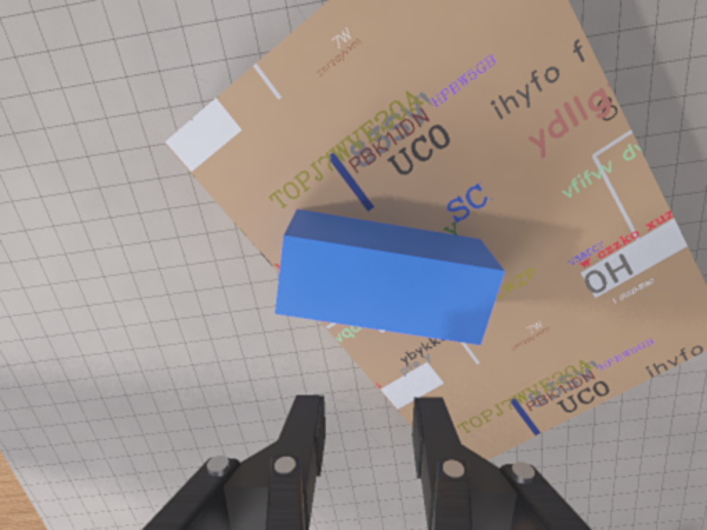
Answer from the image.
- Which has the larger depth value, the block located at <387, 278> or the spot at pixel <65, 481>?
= spot at pixel <65, 481>
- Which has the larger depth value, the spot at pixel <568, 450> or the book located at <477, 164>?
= spot at pixel <568, 450>
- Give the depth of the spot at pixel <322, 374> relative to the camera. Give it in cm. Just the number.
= 25.0
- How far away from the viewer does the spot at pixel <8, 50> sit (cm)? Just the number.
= 18.9
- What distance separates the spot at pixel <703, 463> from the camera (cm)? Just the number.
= 27.1
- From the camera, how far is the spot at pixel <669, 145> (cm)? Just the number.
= 20.0
